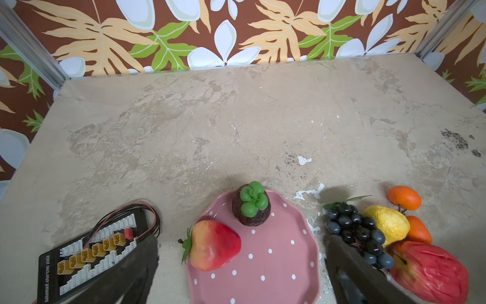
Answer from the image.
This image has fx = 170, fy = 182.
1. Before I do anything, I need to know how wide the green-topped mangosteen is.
57 mm
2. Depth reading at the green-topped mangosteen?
240 mm
